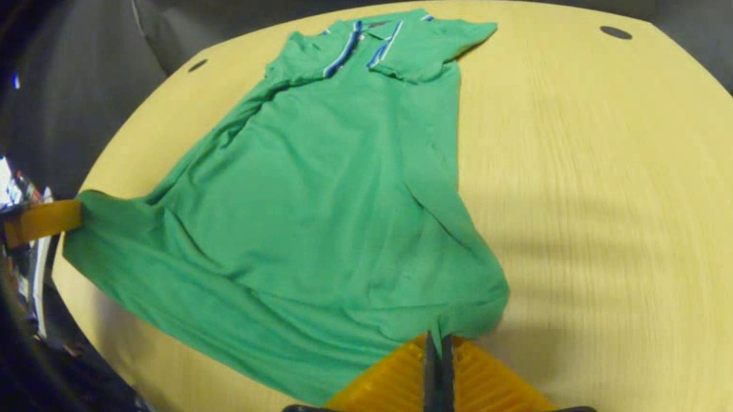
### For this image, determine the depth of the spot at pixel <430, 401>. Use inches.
3.1

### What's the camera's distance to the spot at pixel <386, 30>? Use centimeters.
36.6

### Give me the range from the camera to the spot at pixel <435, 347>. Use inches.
4.8

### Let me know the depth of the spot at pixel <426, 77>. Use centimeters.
26.9

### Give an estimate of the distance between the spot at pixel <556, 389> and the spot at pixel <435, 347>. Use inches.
2.8

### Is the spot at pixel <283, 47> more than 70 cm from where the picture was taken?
no

